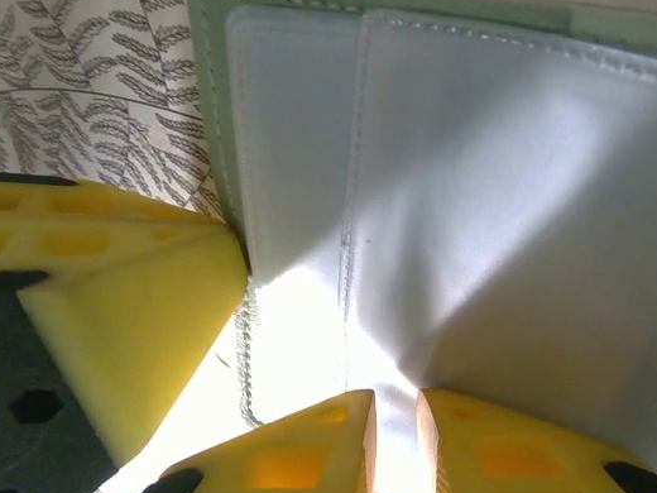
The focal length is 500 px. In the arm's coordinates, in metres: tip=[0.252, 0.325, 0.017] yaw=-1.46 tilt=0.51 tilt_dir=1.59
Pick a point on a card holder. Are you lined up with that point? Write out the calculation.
Card holder: at (519, 176)
Going straight down, the gripper lands at: (413, 398)
Error right in the image: about 0.018 m
Error up in the image: about 0.048 m
Image right, in the arm's axes = (cos(yaw), sin(yaw)) = (cos(-1.46), sin(-1.46)) = (0.111, -0.994)
Image up, in the arm's axes = (-sin(yaw), cos(yaw)) = (0.994, 0.111)
Move = error right * image right + error up * image up = 0.018 * (0.111, -0.994) + 0.048 * (0.994, 0.111) = (0.050, -0.013) m
New position = tip + move = (0.252, 0.325) + (0.050, -0.013) = (0.302, 0.312) m
Distance to move = sqrt(0.050^2 + (-0.013)^2) = 0.052 m
Lined up (within 0.02 m)? 0.052 >= 0.02, so no
